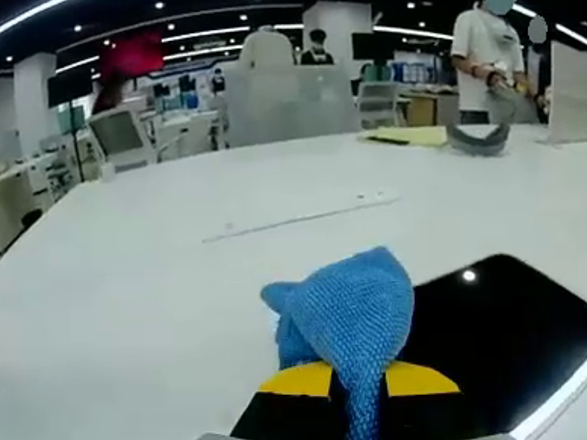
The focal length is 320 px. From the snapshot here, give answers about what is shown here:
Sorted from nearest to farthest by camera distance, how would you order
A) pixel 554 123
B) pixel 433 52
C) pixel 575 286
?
pixel 575 286 → pixel 554 123 → pixel 433 52

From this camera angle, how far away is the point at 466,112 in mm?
1389

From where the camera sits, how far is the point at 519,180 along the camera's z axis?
48.8 cm

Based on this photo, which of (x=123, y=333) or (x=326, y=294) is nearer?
(x=326, y=294)

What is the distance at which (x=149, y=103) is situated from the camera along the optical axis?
262.1cm

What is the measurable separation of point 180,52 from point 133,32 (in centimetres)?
118.6

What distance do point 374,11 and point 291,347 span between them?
681.3 centimetres

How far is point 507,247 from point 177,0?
5885 millimetres

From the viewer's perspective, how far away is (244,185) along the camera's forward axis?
600 millimetres

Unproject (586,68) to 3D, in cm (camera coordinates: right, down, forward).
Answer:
(106.6, -59.1, 72.0)

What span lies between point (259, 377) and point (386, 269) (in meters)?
0.127

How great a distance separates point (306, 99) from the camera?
1050 millimetres

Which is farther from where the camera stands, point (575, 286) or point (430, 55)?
point (430, 55)

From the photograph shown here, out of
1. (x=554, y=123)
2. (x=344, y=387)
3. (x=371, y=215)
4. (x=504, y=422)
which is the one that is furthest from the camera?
(x=554, y=123)

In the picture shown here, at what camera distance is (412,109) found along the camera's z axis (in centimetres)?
431.3

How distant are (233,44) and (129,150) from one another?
4.803 meters

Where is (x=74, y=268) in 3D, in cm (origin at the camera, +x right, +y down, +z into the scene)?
(-31.3, 6.6, 37.3)

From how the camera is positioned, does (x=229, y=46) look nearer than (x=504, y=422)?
No

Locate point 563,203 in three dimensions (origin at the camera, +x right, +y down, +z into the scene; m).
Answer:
(0.425, -0.028, 0.376)

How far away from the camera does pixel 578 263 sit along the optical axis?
0.240 meters

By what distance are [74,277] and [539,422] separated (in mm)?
491

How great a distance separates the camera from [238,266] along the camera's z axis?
0.338 m

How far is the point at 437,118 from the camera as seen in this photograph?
13.809ft
